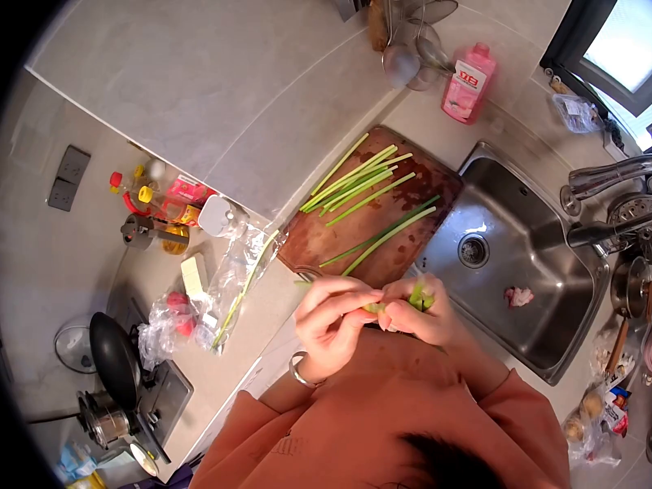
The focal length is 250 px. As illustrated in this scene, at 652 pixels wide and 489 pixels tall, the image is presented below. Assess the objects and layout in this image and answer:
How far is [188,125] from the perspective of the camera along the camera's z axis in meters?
0.232

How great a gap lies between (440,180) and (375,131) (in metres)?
0.196

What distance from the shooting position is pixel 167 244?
635 millimetres

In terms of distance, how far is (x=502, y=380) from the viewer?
0.822 feet

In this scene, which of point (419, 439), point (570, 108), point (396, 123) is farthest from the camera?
point (396, 123)

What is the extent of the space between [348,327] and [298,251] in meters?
0.349

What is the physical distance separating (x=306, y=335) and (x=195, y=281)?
19.28 inches

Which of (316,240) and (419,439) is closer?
(419,439)

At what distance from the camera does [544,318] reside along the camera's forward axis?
1.850 feet

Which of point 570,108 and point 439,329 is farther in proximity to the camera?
point 570,108

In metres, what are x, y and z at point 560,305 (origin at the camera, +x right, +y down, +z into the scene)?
(0.804, 0.218, 0.559)

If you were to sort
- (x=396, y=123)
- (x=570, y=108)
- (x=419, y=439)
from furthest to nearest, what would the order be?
(x=396, y=123)
(x=570, y=108)
(x=419, y=439)

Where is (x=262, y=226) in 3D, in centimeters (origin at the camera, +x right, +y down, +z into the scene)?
(-13.8, -3.9, 52.7)

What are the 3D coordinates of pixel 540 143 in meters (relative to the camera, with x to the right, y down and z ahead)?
(0.550, -0.274, 0.433)

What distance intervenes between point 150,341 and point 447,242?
0.930 m

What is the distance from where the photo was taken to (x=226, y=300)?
0.585 m

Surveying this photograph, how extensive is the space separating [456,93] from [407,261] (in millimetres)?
419

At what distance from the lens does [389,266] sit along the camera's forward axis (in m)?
0.500

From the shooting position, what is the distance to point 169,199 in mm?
524

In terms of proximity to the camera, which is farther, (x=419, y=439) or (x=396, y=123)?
(x=396, y=123)

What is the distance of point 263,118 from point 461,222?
0.637 m

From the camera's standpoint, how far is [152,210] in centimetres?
53.3

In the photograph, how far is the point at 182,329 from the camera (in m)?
0.557
